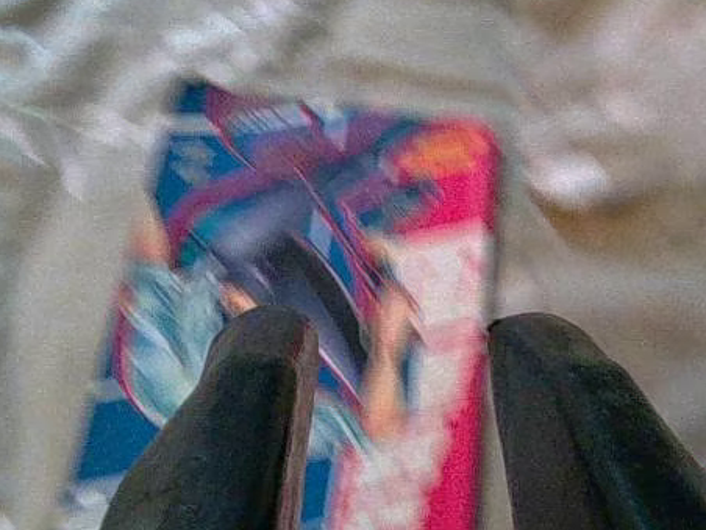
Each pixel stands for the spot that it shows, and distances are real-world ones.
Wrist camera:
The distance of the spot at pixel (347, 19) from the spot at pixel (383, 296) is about 151 millimeters.
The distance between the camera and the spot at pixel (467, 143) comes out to 285 millimeters.
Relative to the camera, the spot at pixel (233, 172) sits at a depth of 279 millimeters.
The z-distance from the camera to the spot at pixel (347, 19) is 321 millimeters.
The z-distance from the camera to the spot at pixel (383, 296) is 257 millimeters.
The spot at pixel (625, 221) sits 212 millimeters from the camera.
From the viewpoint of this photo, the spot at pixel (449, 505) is 225 millimeters away.
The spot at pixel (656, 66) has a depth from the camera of 213 millimeters.
